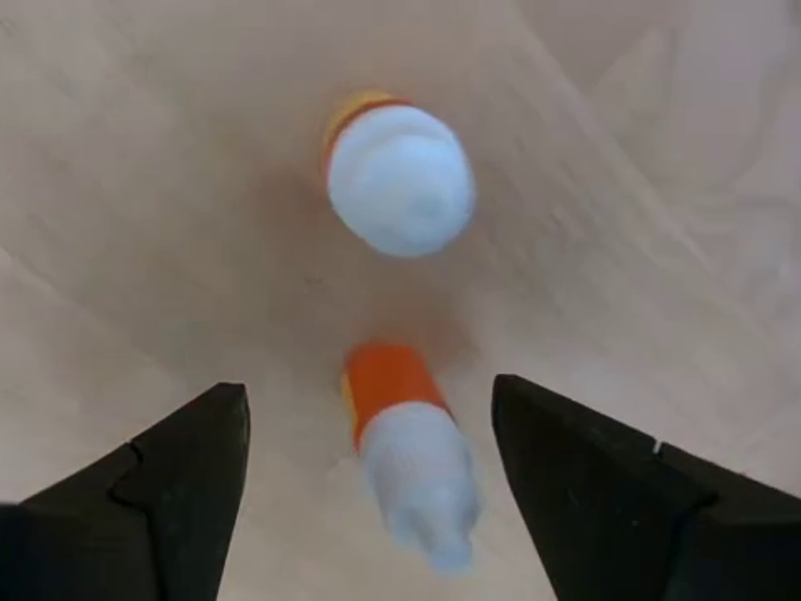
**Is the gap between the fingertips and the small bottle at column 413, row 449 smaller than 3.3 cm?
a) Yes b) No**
a

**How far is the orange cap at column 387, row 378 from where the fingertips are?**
5 mm

